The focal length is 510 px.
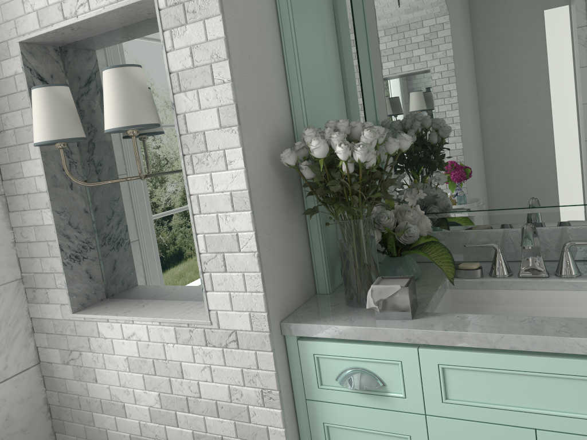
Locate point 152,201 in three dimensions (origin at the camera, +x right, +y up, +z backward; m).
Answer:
(-0.56, -0.01, -2.02)

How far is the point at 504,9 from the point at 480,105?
36 centimetres

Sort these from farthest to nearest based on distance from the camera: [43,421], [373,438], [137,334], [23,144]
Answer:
[43,421] > [23,144] > [137,334] > [373,438]

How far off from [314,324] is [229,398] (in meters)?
0.43

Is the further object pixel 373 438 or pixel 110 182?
pixel 110 182

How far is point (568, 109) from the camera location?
185 cm

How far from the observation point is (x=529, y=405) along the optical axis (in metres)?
1.39

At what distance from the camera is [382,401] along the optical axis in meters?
1.58

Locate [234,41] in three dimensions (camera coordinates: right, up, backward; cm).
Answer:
(-18, 49, -158)

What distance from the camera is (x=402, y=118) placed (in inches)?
83.8

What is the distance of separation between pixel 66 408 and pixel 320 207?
1.42 m

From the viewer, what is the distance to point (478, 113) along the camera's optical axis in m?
1.99

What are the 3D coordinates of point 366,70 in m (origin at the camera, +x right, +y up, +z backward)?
(0.31, 0.54, -2.16)

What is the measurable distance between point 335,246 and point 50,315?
1.23 meters

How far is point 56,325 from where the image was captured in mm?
2130

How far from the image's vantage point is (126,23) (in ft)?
6.21

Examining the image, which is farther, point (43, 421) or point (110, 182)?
point (43, 421)

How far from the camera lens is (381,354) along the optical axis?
1.56 meters

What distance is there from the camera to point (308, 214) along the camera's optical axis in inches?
68.0

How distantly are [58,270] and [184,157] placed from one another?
0.83 meters

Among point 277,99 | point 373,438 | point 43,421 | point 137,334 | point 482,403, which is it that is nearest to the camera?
point 482,403

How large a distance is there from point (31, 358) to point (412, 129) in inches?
74.8

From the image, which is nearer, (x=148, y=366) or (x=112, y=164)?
(x=148, y=366)
